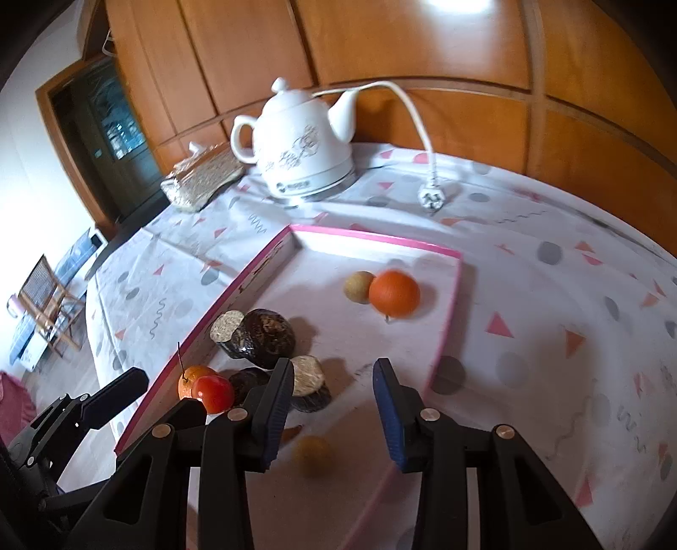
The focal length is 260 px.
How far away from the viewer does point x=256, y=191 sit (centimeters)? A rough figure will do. About 46 cm
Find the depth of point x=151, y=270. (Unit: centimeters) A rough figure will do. About 38 cm
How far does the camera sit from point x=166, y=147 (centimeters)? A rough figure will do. About 90 cm
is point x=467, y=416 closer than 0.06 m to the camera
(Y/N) N
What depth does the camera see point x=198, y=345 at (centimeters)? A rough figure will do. About 21 cm
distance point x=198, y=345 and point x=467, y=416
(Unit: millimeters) About 228 mm
